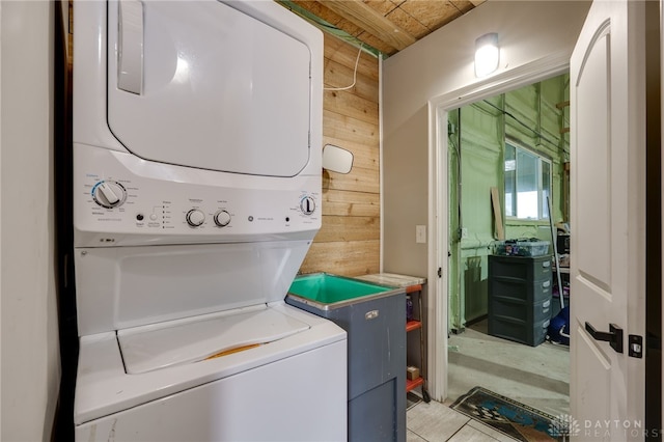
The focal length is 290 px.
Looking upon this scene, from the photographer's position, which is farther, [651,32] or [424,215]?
[424,215]

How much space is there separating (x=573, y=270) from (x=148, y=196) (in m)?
1.75

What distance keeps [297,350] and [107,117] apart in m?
0.77

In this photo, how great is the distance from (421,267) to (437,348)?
1.80 ft

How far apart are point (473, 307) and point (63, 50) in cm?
398

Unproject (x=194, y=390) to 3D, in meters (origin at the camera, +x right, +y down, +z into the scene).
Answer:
(-0.31, 0.39, 0.66)

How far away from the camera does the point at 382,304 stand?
1343mm

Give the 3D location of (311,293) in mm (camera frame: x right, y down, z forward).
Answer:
(-124, 444, 1778)

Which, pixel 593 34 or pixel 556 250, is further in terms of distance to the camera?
pixel 556 250

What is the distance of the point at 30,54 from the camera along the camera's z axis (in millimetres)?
522

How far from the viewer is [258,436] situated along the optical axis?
74cm

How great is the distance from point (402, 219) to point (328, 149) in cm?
81

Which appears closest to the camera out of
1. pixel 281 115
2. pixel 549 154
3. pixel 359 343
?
pixel 281 115

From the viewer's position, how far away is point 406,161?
2.15 m

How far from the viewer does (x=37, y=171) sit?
58 cm

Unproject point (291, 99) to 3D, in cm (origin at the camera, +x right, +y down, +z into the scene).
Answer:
(-15, -44, 104)

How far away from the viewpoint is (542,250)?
301 centimetres

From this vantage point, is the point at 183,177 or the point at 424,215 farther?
the point at 424,215

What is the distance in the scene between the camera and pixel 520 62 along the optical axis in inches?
61.9

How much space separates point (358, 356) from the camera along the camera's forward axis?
4.09 ft

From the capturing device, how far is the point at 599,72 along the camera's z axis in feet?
3.36

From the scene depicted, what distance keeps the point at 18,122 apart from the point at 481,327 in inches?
155

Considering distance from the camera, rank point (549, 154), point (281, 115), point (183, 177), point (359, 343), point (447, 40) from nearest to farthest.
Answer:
1. point (183, 177)
2. point (281, 115)
3. point (359, 343)
4. point (447, 40)
5. point (549, 154)
